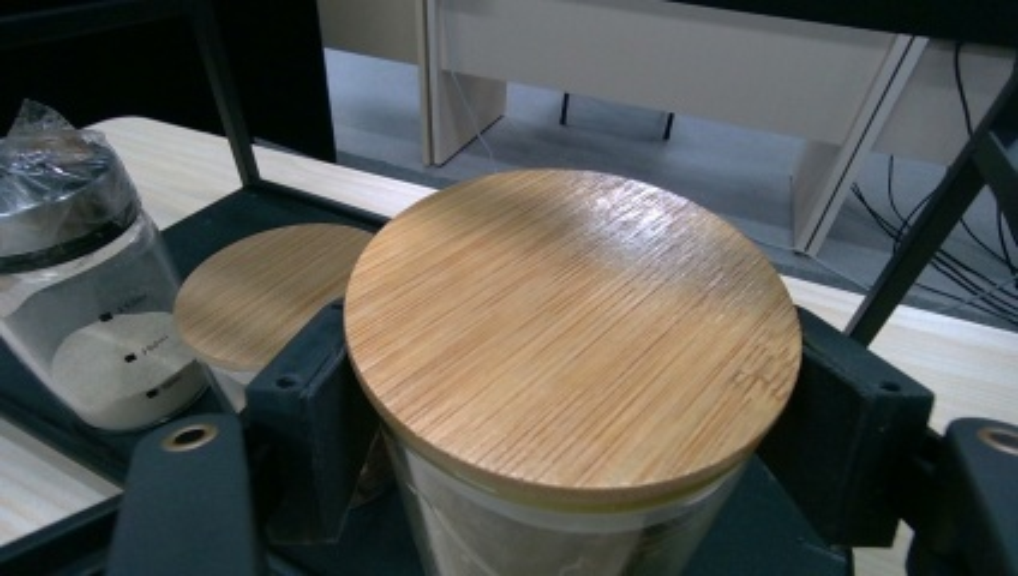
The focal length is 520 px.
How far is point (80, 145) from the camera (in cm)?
17.5
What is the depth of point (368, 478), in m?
0.192
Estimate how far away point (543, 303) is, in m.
0.067
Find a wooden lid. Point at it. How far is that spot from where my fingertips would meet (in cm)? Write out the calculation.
Where the fingertips would meet: pixel (549, 318), depth ~ 11.2 cm
Wooden lid: pixel (575, 342), depth ~ 6.2 cm
Forward = object depth - fingertip depth = 6.2 - 11.2 = -5.0 cm
Right of the fingertips ~ -0.1 cm
Down from the fingertips ~ 0.0 cm
Distance = sqrt(forward**2 + right**2 + down**2) = sqrt((-5.0)**2 + (-0.1)**2 + 0.0**2) = 5.0 cm
